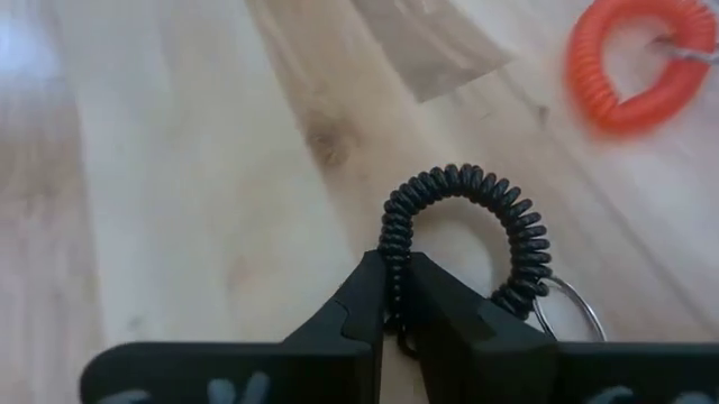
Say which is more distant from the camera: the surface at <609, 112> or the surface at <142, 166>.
surface at <142, 166>
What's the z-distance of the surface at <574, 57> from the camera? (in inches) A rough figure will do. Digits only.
4
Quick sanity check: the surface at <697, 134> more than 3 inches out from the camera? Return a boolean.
True
